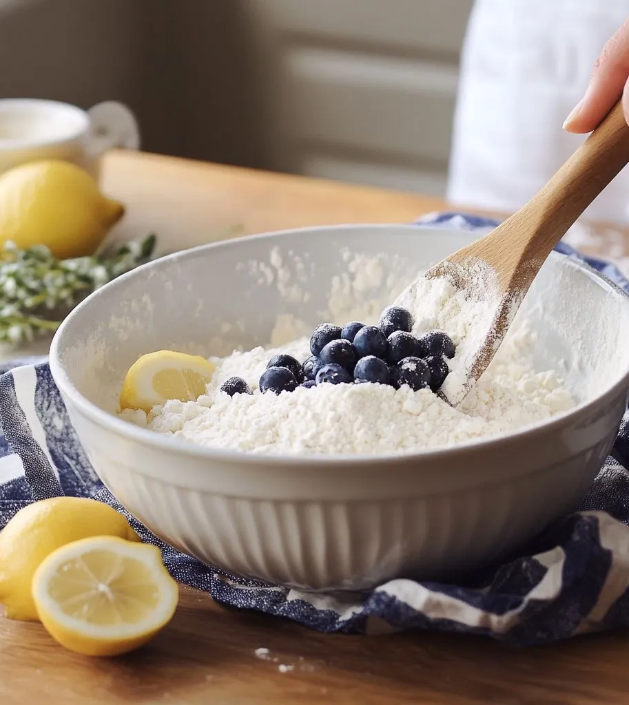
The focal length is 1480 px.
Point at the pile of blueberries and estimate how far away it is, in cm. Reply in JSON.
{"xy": [360, 356], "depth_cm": 72.9}
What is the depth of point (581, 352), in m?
0.769
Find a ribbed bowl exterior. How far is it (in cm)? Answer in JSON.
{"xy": [346, 521], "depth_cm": 61.6}
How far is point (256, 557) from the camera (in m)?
0.640
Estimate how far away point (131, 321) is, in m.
0.786
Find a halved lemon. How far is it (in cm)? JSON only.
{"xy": [103, 595], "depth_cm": 62.7}
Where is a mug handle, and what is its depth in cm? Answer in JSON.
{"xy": [112, 128], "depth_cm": 118.2}
